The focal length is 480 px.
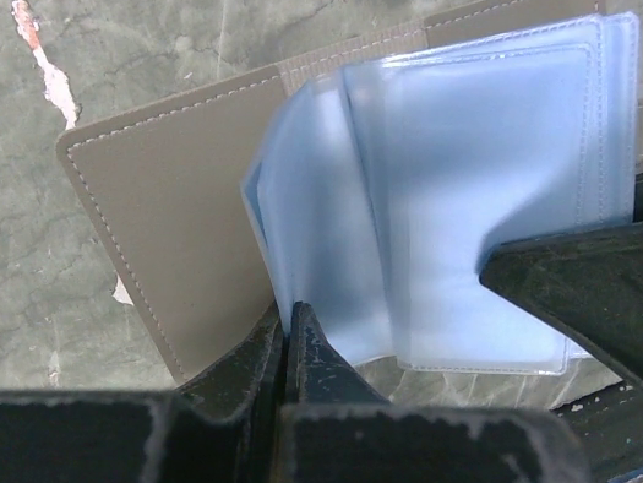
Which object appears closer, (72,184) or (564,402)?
(72,184)

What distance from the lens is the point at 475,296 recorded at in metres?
0.146

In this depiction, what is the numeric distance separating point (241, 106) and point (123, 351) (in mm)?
82

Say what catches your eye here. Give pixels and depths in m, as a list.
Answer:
- card holder [173, 223]: 0.134 m

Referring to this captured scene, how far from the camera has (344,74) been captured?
0.433ft

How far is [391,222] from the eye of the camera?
0.144 meters

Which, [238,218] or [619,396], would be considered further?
[619,396]

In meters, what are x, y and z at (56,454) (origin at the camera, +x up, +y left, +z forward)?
(-0.013, 0.017, 0.029)

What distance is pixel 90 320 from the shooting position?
0.455 feet

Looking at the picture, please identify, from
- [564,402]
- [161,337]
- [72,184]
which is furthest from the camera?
[564,402]

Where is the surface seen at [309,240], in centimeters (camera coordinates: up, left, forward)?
(0.0, 0.4, 13.9)

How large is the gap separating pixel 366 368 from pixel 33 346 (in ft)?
0.354

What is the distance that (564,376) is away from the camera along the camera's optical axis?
0.670ft

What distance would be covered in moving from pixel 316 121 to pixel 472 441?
11.2 centimetres

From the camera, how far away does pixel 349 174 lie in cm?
14.0

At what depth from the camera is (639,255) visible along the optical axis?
0.350ft

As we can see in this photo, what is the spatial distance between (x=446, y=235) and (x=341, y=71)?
5.5 cm

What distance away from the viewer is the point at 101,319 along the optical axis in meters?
0.139
